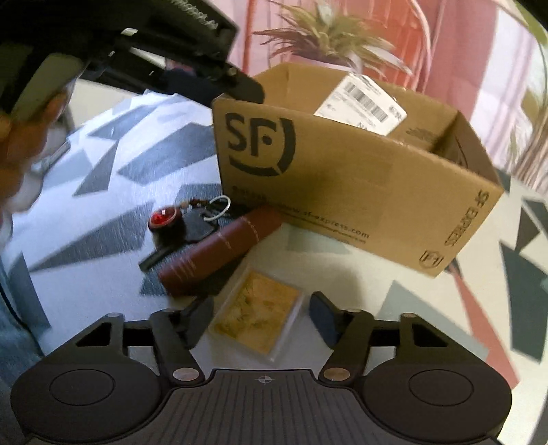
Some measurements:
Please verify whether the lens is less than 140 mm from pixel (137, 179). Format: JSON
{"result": false}
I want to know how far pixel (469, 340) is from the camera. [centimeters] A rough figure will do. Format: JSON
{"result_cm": 14}
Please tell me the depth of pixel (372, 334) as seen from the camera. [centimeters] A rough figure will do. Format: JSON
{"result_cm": 8}
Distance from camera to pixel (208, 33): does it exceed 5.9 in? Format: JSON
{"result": false}
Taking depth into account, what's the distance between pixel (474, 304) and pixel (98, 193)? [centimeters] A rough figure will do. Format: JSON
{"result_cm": 40}
